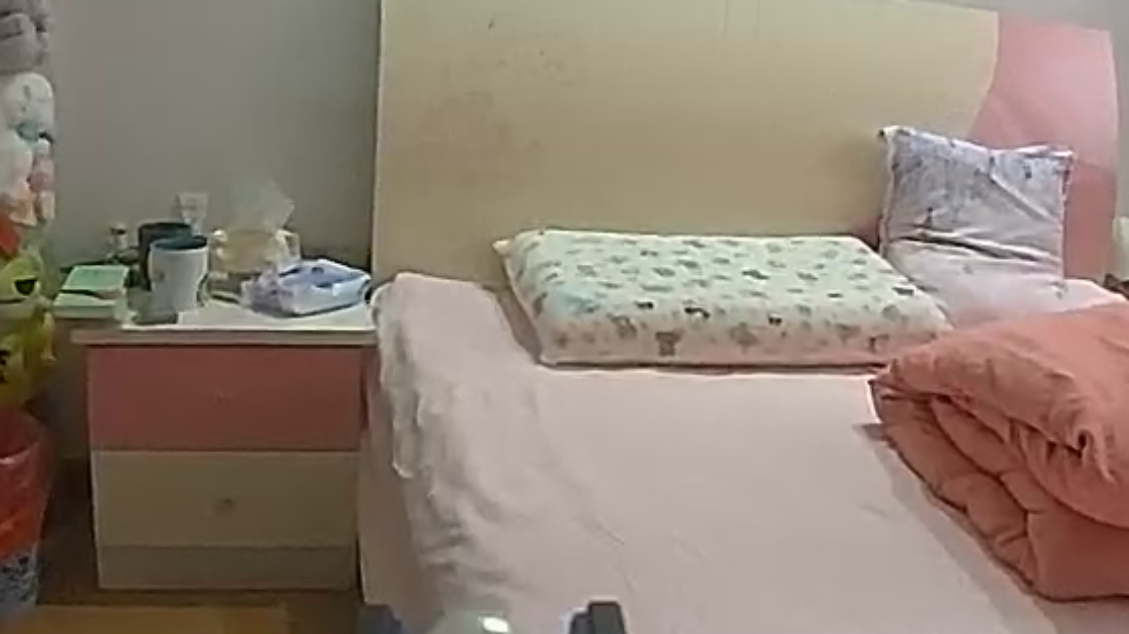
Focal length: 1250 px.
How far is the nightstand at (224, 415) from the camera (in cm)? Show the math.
Actual size ≈ 46.5 cm
Edge pixels: (223, 302), (227, 588)
Apparent size = √((227 − 223)² + (588 − 302)²) = 286 px
Distance from the camera = focal length × actual size ÷ apparent size = 1250 × 46.5 ÷ 286 = 203.2 cm
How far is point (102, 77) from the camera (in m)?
2.069
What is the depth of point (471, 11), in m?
2.078
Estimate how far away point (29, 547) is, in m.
1.819
